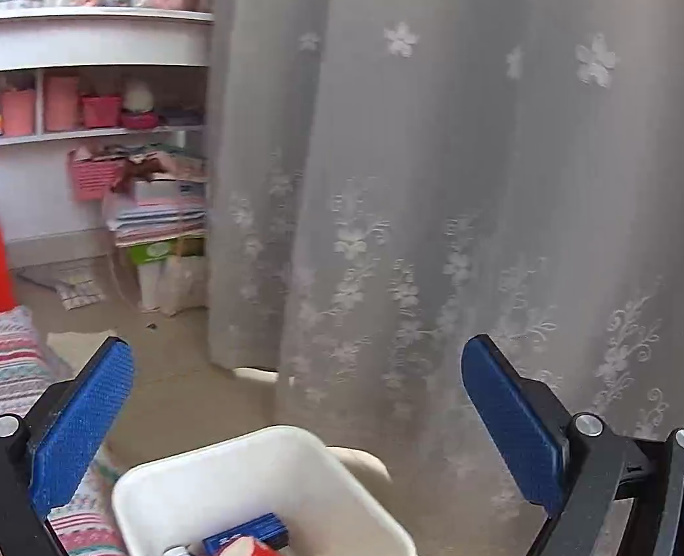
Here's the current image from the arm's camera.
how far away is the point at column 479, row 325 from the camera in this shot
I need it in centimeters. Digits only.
38.3
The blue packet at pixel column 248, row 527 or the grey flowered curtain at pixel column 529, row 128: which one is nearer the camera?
grey flowered curtain
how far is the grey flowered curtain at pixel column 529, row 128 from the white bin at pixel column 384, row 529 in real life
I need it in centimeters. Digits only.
37.9
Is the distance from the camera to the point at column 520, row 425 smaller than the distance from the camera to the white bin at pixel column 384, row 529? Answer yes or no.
yes
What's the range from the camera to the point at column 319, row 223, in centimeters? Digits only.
50.1
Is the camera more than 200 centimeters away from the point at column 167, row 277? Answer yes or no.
no
